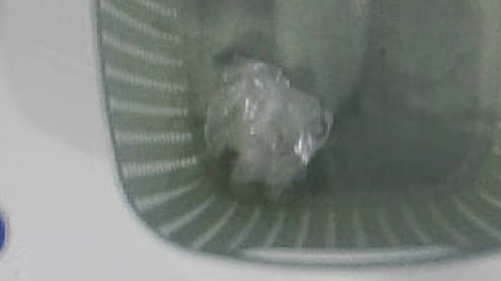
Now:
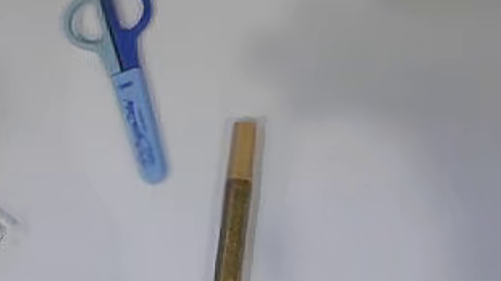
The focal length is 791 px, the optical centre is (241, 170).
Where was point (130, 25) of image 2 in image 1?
out of view
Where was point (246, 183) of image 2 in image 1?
out of view
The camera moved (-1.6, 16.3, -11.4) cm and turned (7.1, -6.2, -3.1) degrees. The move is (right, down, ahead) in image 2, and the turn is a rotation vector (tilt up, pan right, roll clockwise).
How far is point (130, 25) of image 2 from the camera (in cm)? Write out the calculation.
In image 1: out of view, so can't triangulate
Depth ≈ 47.4 cm
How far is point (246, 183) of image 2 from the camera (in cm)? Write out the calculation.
In image 1: out of view, so can't triangulate
Depth ≈ 43.5 cm
